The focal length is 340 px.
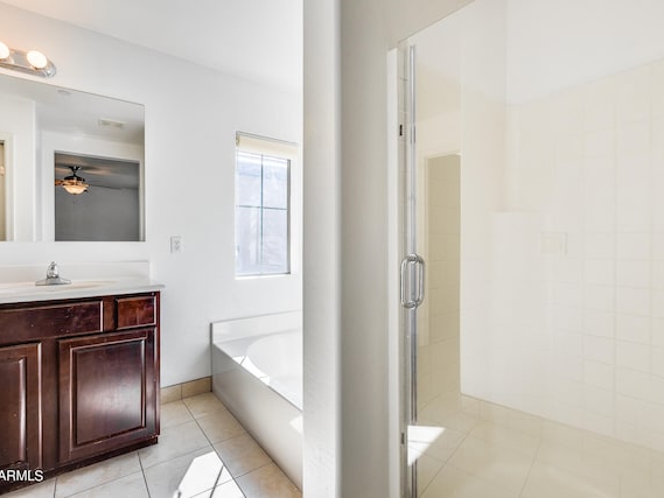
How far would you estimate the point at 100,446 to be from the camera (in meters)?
1.69

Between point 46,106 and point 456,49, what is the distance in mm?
2312

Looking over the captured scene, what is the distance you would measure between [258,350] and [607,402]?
2135mm

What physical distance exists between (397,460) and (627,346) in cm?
80

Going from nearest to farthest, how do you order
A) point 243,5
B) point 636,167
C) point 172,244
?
point 636,167 < point 243,5 < point 172,244

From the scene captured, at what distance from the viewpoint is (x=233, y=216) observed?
8.85 ft

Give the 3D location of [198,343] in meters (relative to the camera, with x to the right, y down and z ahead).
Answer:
(-0.98, 0.70, 2.51)

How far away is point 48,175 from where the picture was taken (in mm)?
2019

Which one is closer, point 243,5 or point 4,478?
point 4,478

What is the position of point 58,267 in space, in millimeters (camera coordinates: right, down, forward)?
(-1623, 111, 2028)

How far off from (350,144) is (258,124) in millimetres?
1895

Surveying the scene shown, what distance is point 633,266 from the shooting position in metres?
0.77

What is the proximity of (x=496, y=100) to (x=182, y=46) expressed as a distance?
7.13 ft

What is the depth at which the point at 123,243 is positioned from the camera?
2229 millimetres

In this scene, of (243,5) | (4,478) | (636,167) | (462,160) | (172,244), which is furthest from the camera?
(172,244)

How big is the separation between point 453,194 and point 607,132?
15.9 inches

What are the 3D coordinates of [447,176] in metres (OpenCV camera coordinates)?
(0.38, -0.24, 1.10)

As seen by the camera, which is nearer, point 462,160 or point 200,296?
point 462,160

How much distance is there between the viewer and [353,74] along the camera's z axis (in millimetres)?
1166

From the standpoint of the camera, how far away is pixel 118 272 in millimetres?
2190

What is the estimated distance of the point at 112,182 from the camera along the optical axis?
2214 millimetres

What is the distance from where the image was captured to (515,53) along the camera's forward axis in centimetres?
93

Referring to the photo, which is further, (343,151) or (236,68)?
(236,68)
